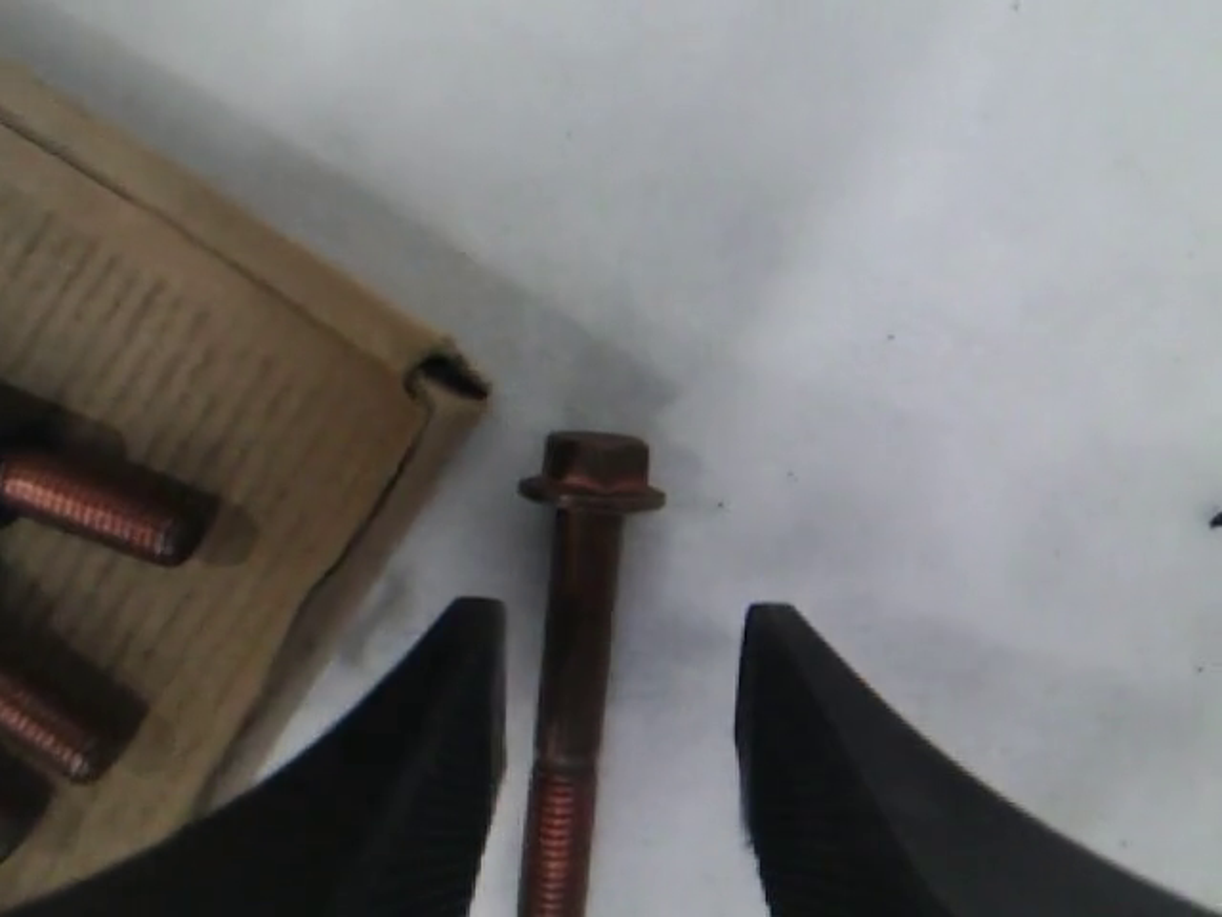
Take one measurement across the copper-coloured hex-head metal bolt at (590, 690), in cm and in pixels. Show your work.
Physical span ~ 5.9 cm
Edges: (590, 849), (592, 433)
Span in pixels = sqrt((592 - 590)**2 + (849 - 433)**2) = 416 px
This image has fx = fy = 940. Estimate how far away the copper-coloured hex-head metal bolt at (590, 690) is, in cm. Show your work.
Distance = focal length * physical span / span in pixels = 940 * 5.9 / 416 = 13.3 cm
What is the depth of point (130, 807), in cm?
14.0
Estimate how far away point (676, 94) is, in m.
0.142
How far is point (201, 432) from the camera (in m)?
0.142
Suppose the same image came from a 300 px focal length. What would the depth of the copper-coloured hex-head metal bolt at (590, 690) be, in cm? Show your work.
Distance = focal length * physical span / span in pixels = 300 * 5.9 / 416 = 4.3 cm
